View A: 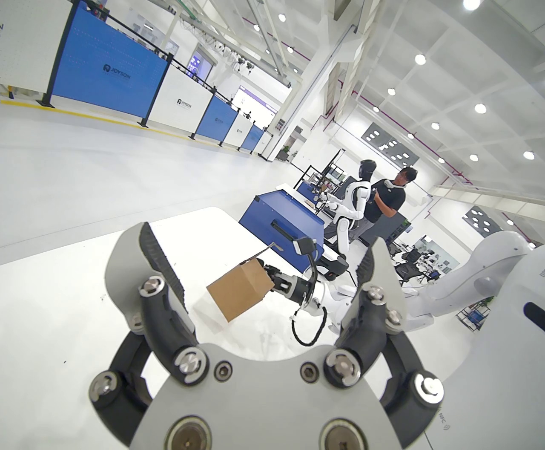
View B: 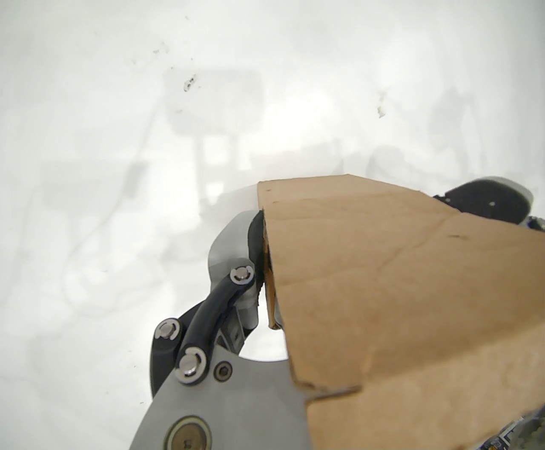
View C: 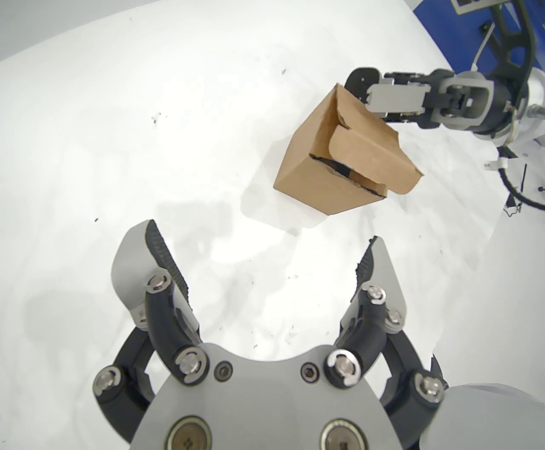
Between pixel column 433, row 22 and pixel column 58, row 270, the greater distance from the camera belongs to pixel column 433, row 22.
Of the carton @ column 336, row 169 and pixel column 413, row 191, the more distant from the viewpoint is pixel column 413, row 191.
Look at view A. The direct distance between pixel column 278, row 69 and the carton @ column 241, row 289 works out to 6.54 m.
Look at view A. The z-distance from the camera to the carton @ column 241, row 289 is 0.42 m.
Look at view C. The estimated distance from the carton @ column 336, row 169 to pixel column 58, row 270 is 0.25 m.
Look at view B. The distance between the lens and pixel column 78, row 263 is 0.16 m.
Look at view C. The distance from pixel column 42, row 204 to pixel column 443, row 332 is 0.53 m.
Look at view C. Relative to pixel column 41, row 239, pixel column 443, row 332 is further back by 0.14 m.
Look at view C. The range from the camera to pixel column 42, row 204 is 0.16 m.
